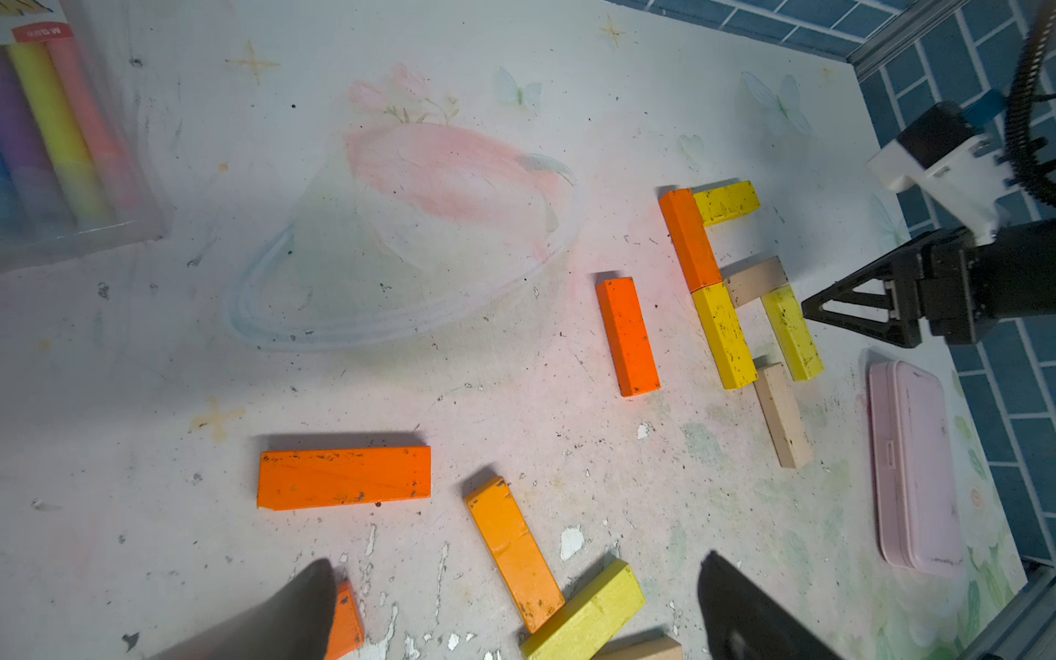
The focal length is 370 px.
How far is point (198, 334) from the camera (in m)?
0.206
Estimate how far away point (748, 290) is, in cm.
35.3
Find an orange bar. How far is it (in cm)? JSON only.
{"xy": [493, 505], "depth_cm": 23.4}
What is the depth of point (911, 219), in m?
0.554
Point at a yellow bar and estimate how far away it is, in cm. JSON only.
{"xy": [779, 301], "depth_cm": 36.7}
